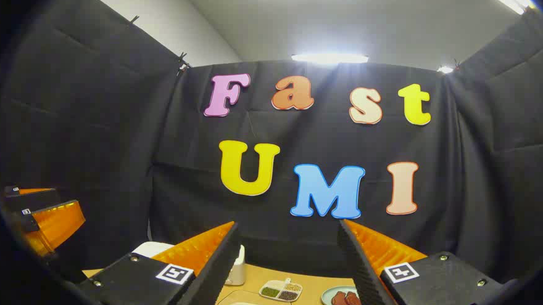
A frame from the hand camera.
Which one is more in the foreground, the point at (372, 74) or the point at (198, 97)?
the point at (372, 74)
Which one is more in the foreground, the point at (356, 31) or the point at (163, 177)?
the point at (163, 177)
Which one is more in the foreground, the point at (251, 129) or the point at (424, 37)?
the point at (251, 129)
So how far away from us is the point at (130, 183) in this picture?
about 100.7 cm
